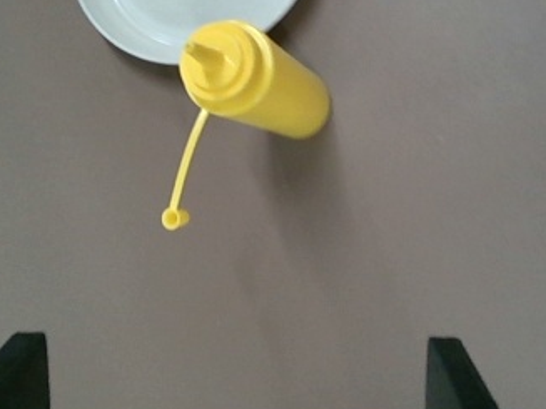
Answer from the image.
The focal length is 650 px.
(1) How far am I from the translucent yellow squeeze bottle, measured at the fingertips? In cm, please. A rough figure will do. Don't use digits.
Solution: Sixteen centimetres
